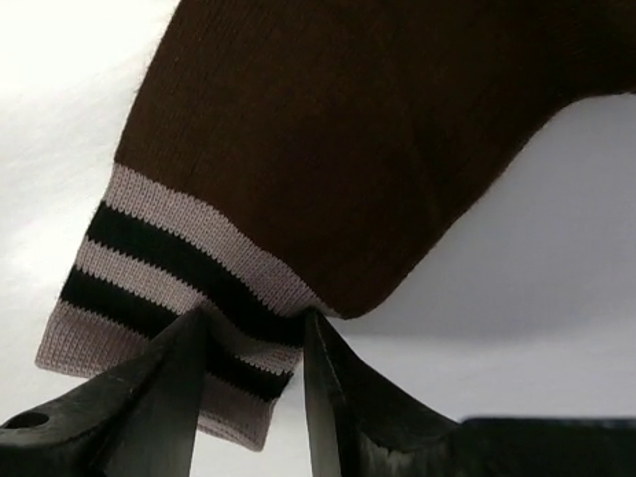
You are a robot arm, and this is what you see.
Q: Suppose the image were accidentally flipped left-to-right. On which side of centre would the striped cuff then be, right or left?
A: Right
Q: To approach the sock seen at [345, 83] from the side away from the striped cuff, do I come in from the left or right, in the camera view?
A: Right
